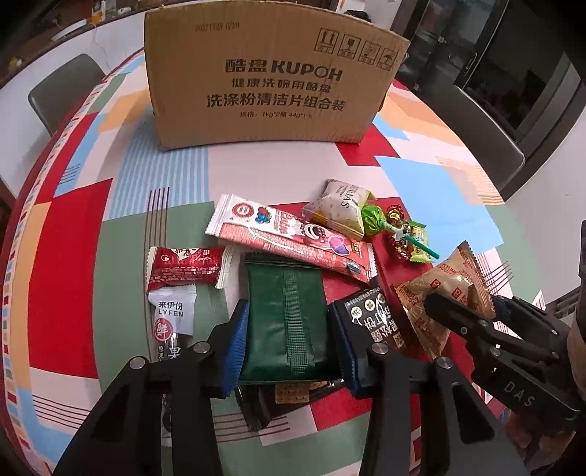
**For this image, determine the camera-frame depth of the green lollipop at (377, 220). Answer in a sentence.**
The depth of the green lollipop at (377, 220) is 16.9 cm.

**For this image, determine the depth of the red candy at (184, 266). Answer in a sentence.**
The depth of the red candy at (184, 266) is 12.9 cm.

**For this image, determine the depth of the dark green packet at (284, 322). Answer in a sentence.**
The depth of the dark green packet at (284, 322) is 11.0 cm.

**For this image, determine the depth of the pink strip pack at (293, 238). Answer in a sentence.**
The depth of the pink strip pack at (293, 238) is 15.0 cm.

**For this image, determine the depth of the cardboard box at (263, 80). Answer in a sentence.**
The depth of the cardboard box at (263, 80) is 15.0 cm.

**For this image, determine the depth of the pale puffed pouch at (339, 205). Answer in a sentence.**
The depth of the pale puffed pouch at (339, 205) is 16.1 cm.

